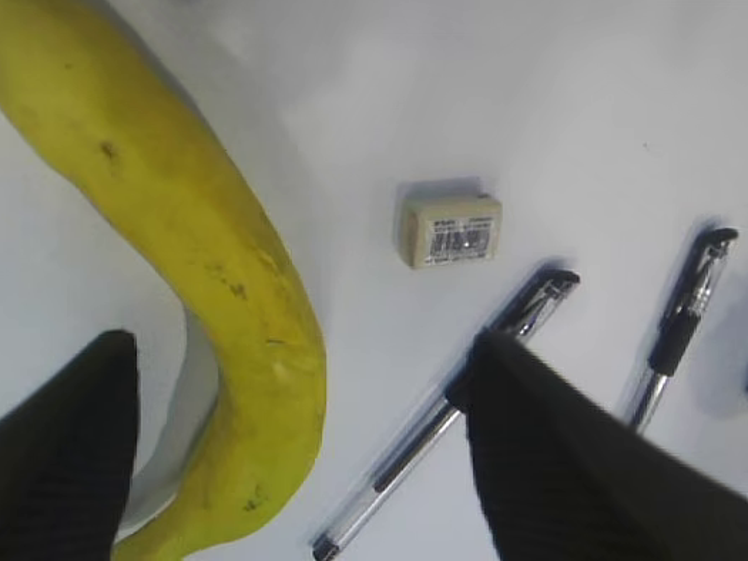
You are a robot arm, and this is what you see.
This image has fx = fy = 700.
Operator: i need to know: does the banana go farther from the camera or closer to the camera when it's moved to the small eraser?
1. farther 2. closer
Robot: 1. farther
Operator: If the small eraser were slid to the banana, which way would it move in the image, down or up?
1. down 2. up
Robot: 2. up
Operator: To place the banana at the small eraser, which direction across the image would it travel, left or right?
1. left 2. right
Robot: 2. right
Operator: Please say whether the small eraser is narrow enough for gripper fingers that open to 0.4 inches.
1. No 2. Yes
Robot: 1. No
